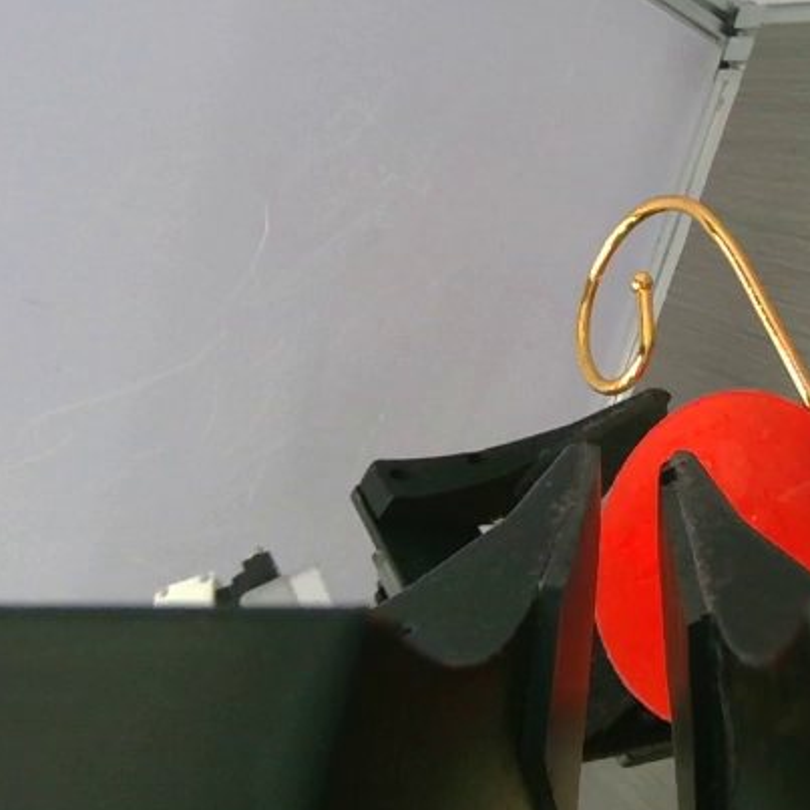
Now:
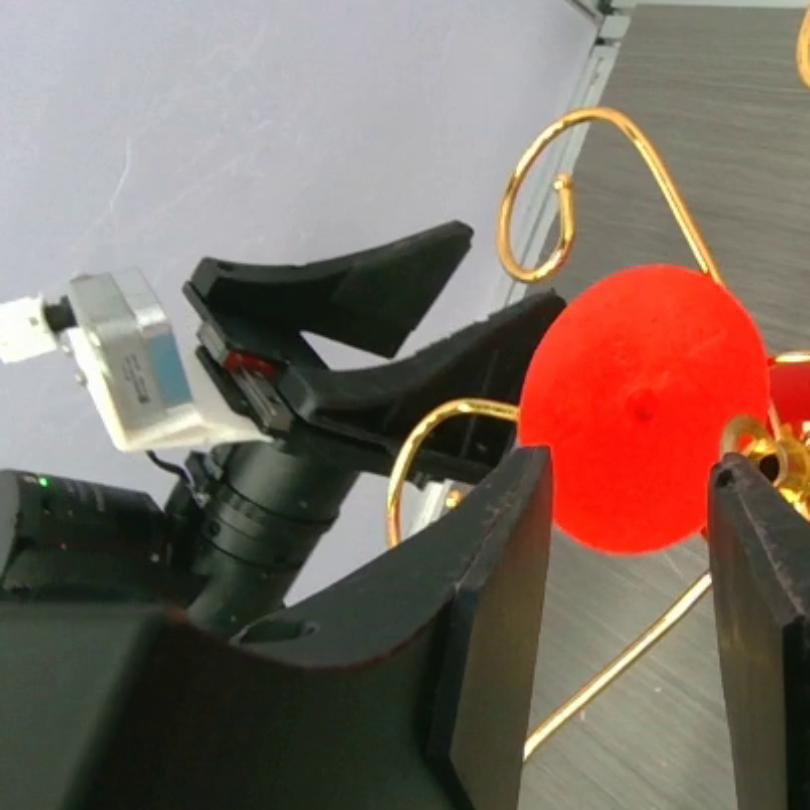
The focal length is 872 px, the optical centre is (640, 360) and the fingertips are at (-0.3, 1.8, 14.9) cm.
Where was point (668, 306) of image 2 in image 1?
[761, 437]
